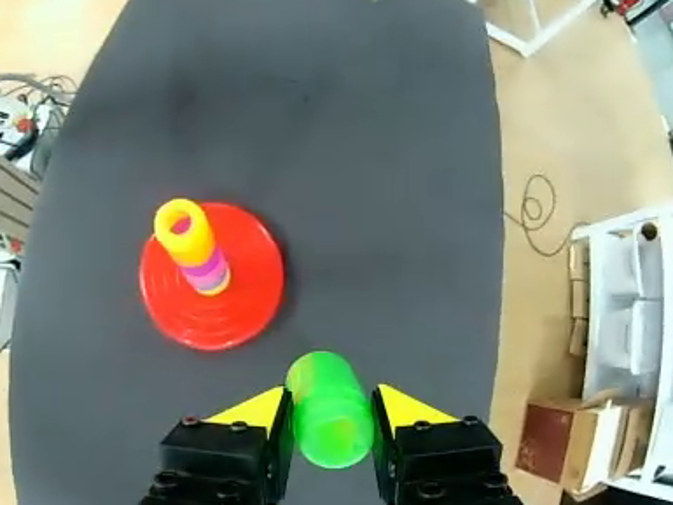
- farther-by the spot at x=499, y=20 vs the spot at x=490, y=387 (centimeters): 112
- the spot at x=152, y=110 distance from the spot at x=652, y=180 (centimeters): 268
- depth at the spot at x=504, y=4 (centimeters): 165
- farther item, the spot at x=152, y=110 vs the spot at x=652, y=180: spot at x=652, y=180
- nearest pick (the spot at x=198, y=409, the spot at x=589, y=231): spot at x=198, y=409
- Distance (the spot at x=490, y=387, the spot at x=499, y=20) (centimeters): 197
